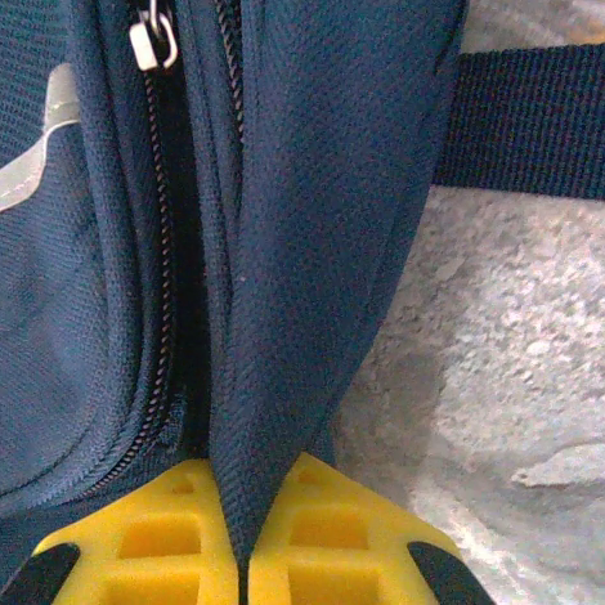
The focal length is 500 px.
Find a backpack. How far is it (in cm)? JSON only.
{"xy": [138, 318], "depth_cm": 9.0}
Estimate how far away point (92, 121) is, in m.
0.083
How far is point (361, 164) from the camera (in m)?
0.070
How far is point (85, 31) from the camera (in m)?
0.081
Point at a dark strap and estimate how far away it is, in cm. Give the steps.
Location: (547, 121)
Edges: (539, 49), (539, 192)
Apparent span = 192 - 49 = 143 px
Real span ~ 2.4 cm
Distance from the camera = focal length * real span / apparent span = 500 * 2.4 / 143 = 8.4 cm
